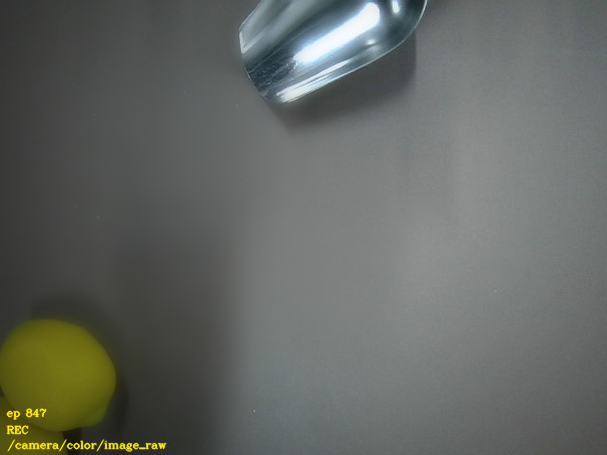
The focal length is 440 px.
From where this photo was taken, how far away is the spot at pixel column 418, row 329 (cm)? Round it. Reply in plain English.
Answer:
Around 34 cm.
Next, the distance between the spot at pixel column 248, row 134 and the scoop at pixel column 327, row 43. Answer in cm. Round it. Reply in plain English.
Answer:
Roughly 9 cm.
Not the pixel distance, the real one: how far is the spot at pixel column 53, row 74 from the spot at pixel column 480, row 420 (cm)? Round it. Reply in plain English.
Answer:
Around 44 cm, point to point.
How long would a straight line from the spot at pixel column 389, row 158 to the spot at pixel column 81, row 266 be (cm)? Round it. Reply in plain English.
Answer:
Looks like 26 cm.
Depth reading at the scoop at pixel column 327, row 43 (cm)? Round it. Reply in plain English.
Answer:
That's 32 cm.
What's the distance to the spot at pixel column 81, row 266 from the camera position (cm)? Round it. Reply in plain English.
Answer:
I'd estimate 35 cm.
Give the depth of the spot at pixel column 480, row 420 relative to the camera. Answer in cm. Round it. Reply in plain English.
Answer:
Its depth is about 34 cm.
